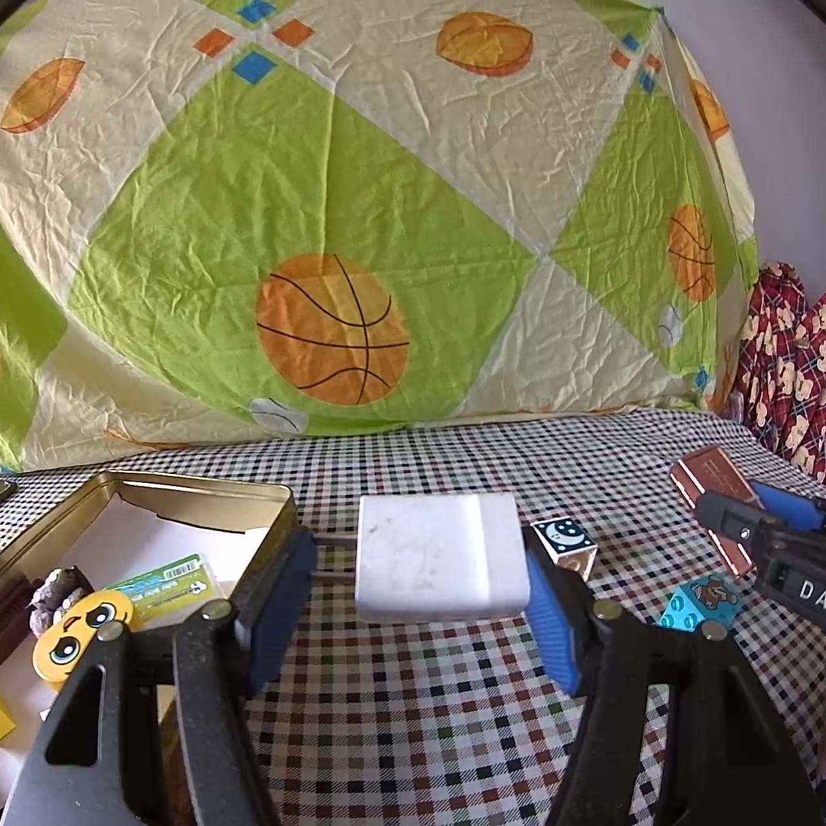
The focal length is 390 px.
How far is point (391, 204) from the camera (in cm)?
33.8
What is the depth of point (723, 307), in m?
0.519
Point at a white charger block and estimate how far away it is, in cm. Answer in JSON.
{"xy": [431, 557], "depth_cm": 10.1}
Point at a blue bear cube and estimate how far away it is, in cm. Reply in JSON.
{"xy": [707, 598], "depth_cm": 15.7}
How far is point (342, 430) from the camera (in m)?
0.434
